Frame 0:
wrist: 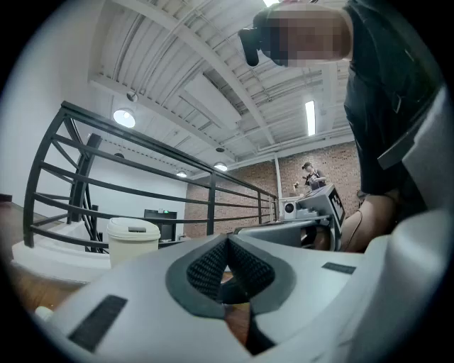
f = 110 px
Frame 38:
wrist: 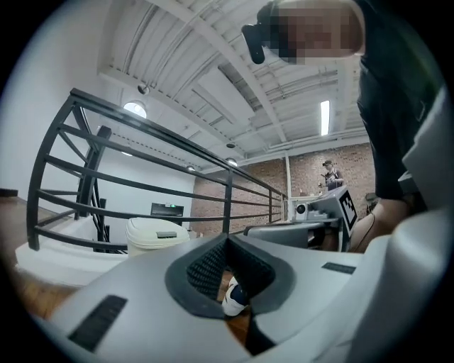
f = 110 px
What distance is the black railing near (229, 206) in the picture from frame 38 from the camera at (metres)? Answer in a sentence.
The black railing near (229, 206) in the picture from frame 38 appears at a camera distance of 1.15 m.
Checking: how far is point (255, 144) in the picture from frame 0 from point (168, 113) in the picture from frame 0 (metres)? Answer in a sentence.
The distance of point (255, 144) in the picture from frame 0 from point (168, 113) in the picture from frame 0 is about 3.23 m.
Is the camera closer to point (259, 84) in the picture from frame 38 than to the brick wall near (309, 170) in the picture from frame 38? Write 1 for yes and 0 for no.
1
